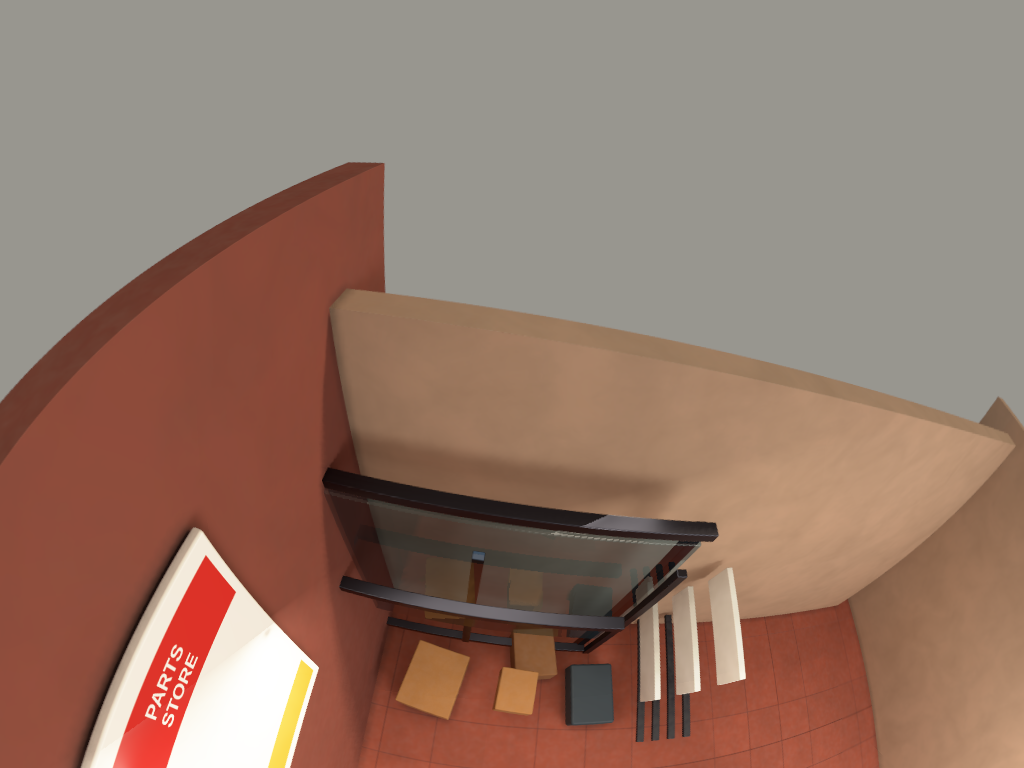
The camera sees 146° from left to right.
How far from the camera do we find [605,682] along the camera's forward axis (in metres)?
2.153

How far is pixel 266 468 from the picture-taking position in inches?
33.95

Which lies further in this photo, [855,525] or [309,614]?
[855,525]

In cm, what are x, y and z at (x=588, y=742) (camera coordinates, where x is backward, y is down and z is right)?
(-192.8, 243.3, 51.9)

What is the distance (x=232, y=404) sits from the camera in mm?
701

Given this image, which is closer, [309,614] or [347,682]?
[309,614]

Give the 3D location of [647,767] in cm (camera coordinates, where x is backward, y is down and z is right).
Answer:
(-175.8, 264.9, 93.6)

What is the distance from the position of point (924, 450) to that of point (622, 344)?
1.852 metres

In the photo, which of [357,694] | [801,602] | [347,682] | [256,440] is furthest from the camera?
[801,602]

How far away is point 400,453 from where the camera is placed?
150.2cm

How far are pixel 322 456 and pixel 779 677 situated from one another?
12.472ft

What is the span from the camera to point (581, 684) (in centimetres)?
213.8

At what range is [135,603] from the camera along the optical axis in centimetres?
38.8

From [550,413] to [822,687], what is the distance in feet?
12.447

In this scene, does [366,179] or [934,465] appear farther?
[934,465]

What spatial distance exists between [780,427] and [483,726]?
2.522 metres

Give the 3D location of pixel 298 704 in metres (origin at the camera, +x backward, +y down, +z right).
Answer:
(-0.896, 1.060, -0.706)

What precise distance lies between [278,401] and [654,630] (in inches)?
92.92

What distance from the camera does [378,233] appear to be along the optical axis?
1.372m

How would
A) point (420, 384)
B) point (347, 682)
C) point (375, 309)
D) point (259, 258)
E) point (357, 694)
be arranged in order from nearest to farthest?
point (259, 258), point (375, 309), point (420, 384), point (347, 682), point (357, 694)

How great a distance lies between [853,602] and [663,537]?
3744 millimetres

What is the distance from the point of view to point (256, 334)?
0.756 meters

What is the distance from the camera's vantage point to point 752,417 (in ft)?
4.024
